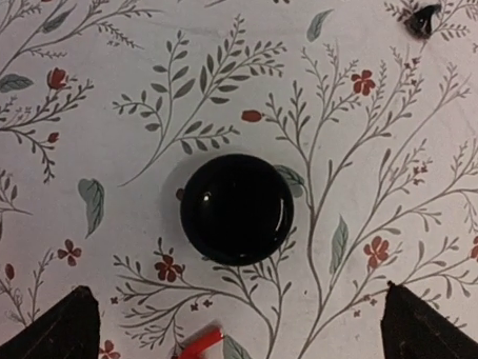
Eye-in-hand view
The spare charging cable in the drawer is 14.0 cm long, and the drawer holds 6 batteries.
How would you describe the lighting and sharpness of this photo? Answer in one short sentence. The photo is rather dim and slightly soft, with darker corners.
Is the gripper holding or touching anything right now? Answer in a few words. No, nothing appears held
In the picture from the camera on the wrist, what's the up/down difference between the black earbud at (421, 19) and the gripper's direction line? 7 cm up
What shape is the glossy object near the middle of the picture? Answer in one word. Round
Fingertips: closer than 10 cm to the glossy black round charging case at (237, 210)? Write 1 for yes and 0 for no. 1
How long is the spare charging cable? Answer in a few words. 14.0 cm
